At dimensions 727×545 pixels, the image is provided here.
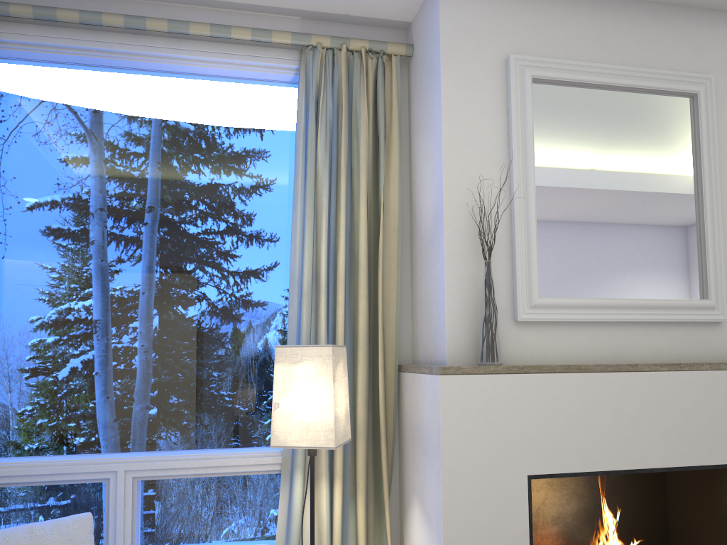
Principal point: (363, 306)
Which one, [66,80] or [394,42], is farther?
[394,42]

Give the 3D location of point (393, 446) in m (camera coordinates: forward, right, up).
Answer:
(2.38, 0.11, -0.53)

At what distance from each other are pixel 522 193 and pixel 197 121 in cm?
127

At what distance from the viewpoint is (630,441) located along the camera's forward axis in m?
2.11

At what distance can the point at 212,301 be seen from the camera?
2399mm

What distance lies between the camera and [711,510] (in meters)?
2.40

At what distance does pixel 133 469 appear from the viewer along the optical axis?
222 centimetres

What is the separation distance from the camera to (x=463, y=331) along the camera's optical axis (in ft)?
6.95

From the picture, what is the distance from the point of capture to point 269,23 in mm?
2454

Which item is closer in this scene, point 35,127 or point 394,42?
point 35,127

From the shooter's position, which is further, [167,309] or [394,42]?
[394,42]

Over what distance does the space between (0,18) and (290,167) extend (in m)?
1.14

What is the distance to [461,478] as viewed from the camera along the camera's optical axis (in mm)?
1972

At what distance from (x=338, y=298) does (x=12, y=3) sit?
152 cm

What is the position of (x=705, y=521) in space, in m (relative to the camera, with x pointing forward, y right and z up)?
(2.43, 1.32, -0.83)

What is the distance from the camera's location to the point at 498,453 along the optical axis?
6.58 feet

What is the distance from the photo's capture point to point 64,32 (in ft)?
7.45

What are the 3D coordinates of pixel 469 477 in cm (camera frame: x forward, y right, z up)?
(198, 33, -54)

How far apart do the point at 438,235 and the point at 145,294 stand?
43.5 inches

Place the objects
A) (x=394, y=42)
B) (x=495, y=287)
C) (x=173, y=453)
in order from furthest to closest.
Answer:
(x=394, y=42) → (x=173, y=453) → (x=495, y=287)

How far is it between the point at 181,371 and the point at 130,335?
0.75ft

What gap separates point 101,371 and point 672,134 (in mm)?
2290

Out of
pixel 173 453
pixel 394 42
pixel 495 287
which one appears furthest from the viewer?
pixel 394 42
